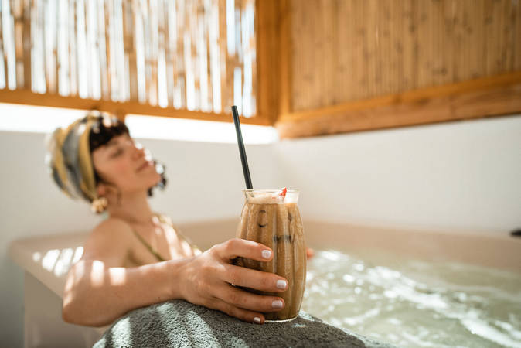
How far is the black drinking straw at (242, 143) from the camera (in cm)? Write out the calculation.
Edges: (233, 105), (249, 190)
True size ≈ 16.7 cm
Size in the image = √((249 − 233)² + (190 − 105)²) = 86 px
Focal length ≈ 390 px
Depth = focal length × true size / size in the image = 390 × 16.7 / 86 = 75.7 cm
